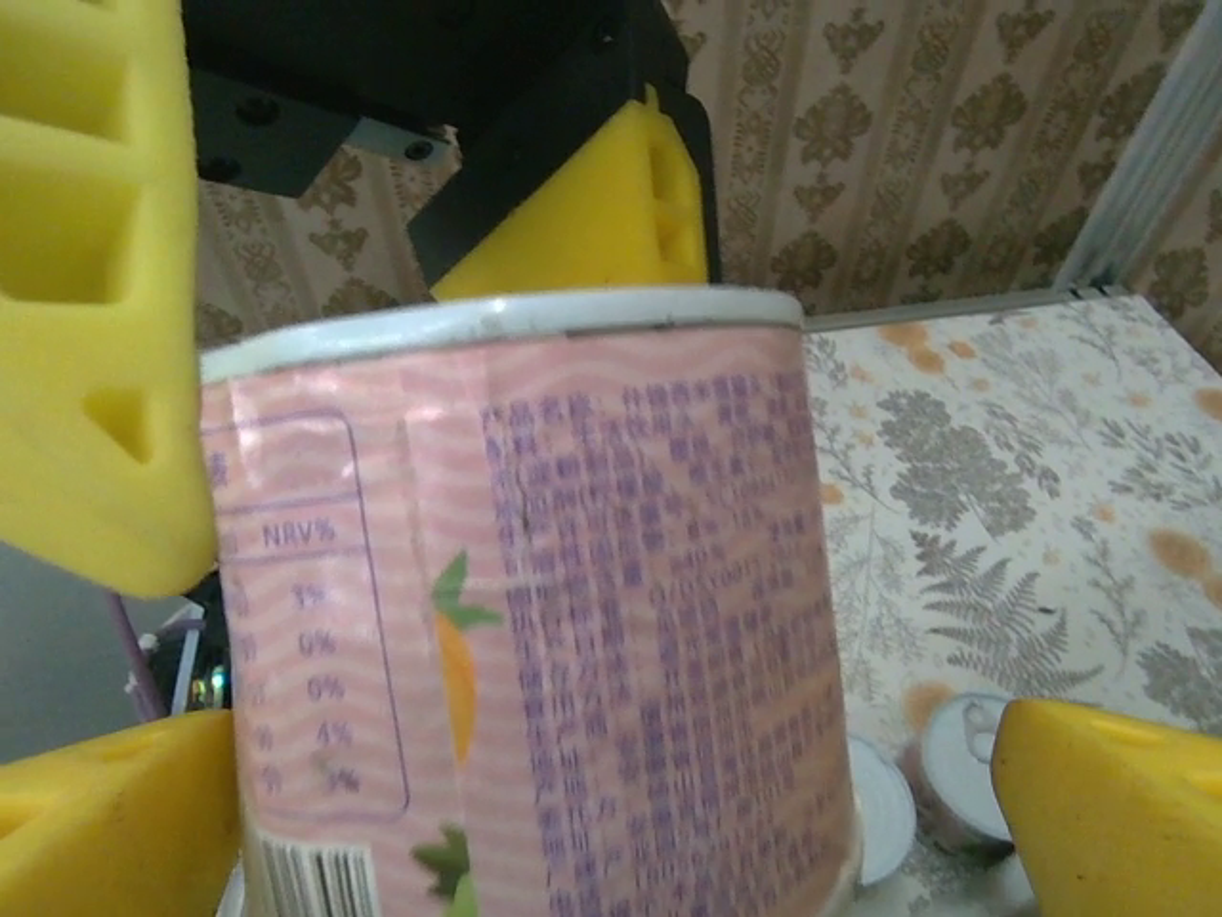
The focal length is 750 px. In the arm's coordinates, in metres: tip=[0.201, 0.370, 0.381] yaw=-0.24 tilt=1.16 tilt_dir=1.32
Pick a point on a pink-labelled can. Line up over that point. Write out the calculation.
Pink-labelled can: at (520, 524)
Going straight down, the gripper lands at: (626, 742)
Error right in the image: about -0.009 m
Error up in the image: about -0.001 m
Image right, in the arm's axes = (cos(yaw), sin(yaw)) = (cos(-0.24), sin(-0.24)) = (0.971, -0.238)
Image up, in the arm's axes = (-sin(yaw), cos(yaw)) = (0.238, 0.971)
Move = error right * image right + error up * image up = -0.009 * (0.971, -0.238) + (-0.001) * (0.238, 0.971) = (-0.009, 0.001) m
Target = tip + move = (0.201, 0.370) + (-0.009, 0.001) = (0.192, 0.371) m
Distance to move = sqrt((-0.009)^2 + 0.001^2) = 0.009 m
Lined up before moving (within 0.02 m)? 0.009 < 0.02, so yes
